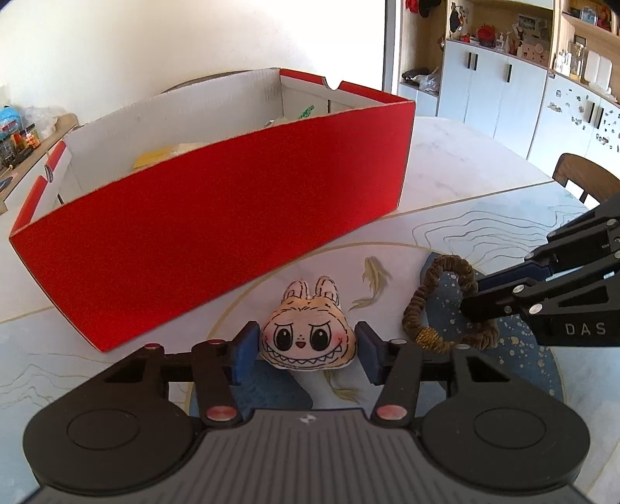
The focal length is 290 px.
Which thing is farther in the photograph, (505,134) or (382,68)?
(505,134)

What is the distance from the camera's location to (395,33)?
2.14 metres

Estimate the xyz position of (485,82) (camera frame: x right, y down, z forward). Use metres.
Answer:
(1.353, -1.326, 1.582)

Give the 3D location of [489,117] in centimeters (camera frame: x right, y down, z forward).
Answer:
(140.4, -107.7, 170.5)

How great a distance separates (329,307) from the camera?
0.14 m

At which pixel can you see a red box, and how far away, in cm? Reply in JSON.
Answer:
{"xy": [217, 236], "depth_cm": 16.2}

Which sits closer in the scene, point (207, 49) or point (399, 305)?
point (399, 305)

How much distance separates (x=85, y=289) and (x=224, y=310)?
9.4 cm

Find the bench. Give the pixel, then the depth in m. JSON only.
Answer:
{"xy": [465, 186], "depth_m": 0.304}

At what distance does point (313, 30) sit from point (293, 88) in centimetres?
88.3

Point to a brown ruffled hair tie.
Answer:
(449, 306)

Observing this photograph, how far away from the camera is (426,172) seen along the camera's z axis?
324 millimetres

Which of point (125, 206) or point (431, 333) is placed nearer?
point (125, 206)

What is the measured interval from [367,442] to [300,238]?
0.17 m

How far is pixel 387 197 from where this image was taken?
0.798ft

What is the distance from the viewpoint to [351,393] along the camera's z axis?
0.482 ft

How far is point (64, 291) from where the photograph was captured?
4.58 inches

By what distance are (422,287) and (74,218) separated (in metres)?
0.21

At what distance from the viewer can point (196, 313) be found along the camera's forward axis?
18.8cm

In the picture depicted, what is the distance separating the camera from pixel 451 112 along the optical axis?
2055 millimetres
